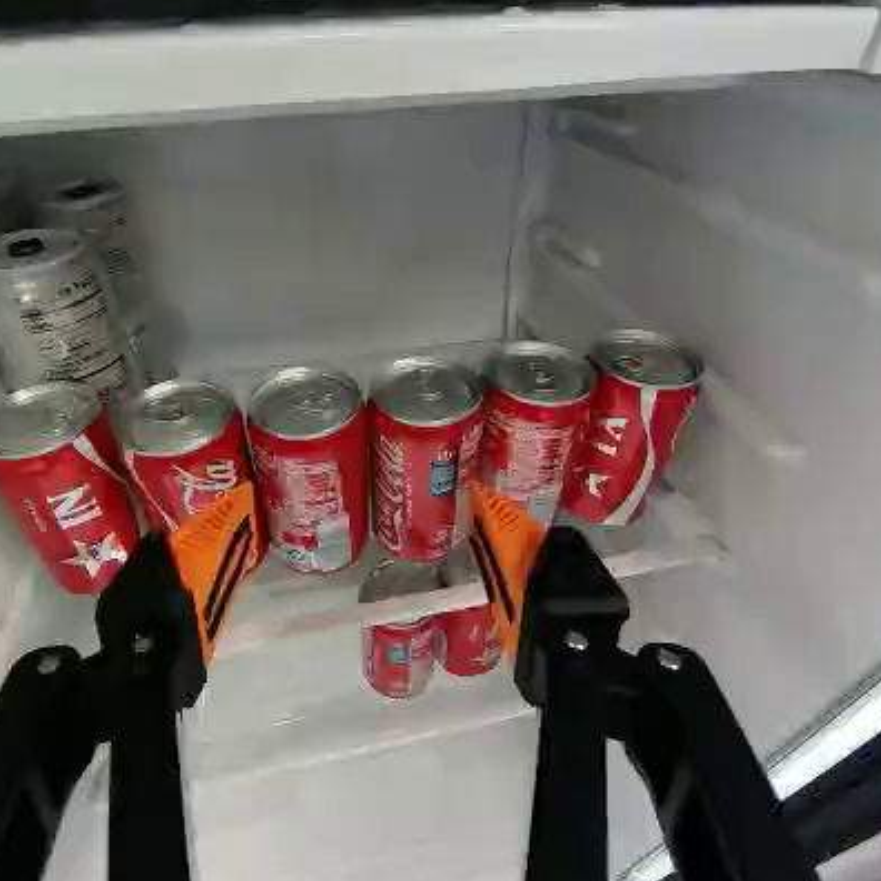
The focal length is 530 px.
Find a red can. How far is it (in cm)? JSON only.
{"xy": [310, 470], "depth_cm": 24.0}
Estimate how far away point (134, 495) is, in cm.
26.9
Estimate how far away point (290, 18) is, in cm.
12.9
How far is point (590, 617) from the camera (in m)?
0.128
